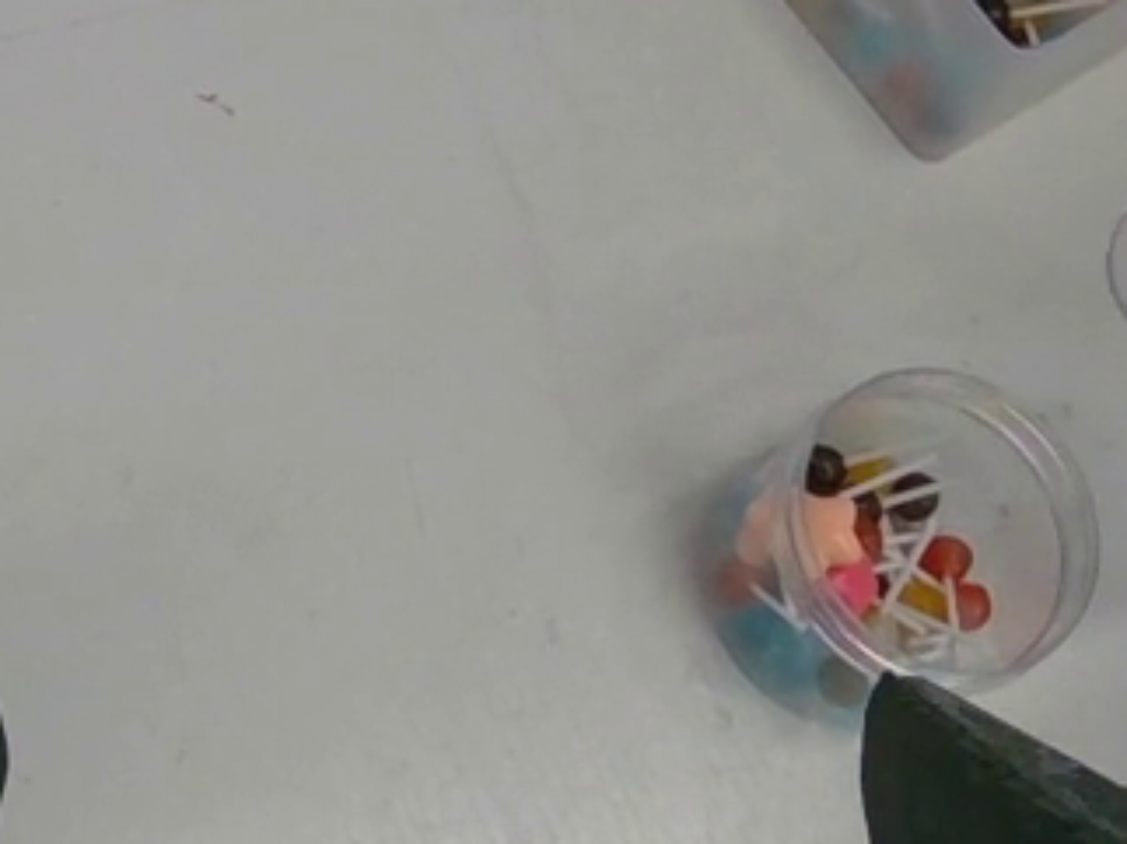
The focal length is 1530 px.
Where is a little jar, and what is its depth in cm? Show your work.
Location: (904, 537)
Edges: (751, 676), (1054, 439)
Apparent size = √((1054 - 751)² + (676 - 439)²) = 385 px
Physical size ≈ 10.4 cm
Depth = focal length × physical size / apparent size = 1530 × 10.4 / 385 = 41.3 cm
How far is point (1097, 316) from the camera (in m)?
0.485
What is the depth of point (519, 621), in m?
0.412
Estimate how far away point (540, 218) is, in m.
0.457
